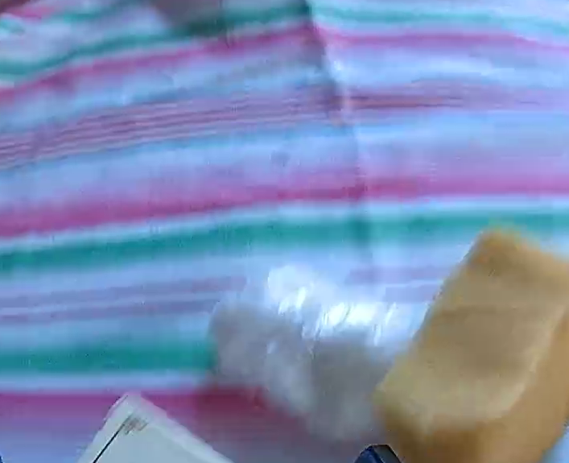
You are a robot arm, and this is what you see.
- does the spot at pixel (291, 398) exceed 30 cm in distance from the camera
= Nope.
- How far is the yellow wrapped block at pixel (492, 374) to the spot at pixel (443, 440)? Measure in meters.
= 0.019
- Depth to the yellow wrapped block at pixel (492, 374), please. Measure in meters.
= 0.104
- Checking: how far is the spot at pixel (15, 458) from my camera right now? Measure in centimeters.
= 14.4
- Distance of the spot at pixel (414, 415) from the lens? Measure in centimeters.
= 10.5
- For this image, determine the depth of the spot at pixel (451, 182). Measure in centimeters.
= 19.9
